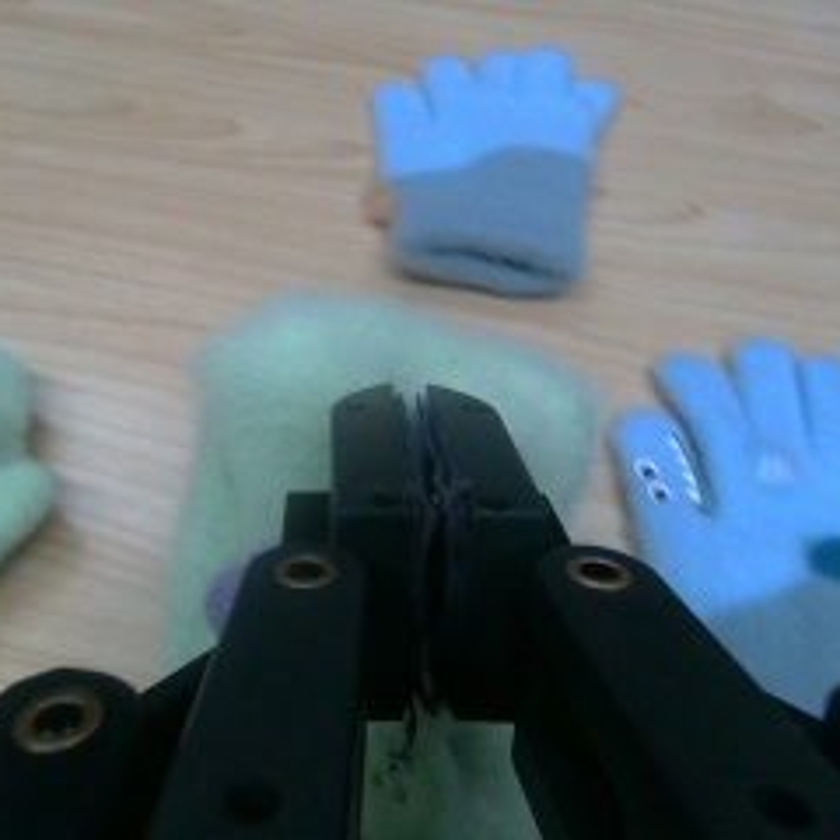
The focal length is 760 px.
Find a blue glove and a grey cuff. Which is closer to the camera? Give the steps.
Blue glove: at (782, 481), depth ≈ 18.9 cm
Grey cuff: at (484, 229), depth ≈ 22.4 cm
Depths: 18.9 < 22.4
Closer to the camera: blue glove
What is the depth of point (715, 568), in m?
0.176
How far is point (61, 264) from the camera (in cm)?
23.9
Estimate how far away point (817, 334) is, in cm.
23.1
